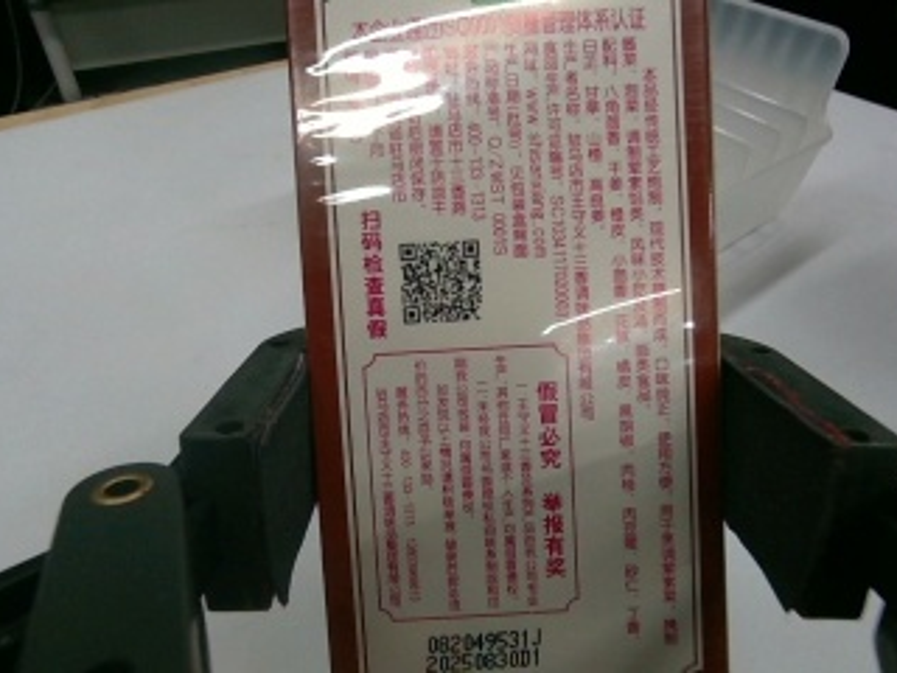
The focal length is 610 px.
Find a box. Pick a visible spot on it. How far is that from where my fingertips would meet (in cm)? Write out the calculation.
Where the fingertips would meet: pixel (503, 377), depth ~ 11.4 cm
Box: pixel (503, 119), depth ~ 7.5 cm
Forward = object depth - fingertip depth = 7.5 - 11.4 = -3.9 cm
Right of the fingertips ~ -0.3 cm
Down from the fingertips ~ -3.4 cm
Straight-line distance = sqrt(forward**2 + right**2 + down**2) = sqrt((-3.9)**2 + (-0.3)**2 + (-3.4)**2) = 5.2 cm
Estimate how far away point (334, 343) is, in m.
0.077
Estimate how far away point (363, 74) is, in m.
0.074
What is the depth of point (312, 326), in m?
0.077
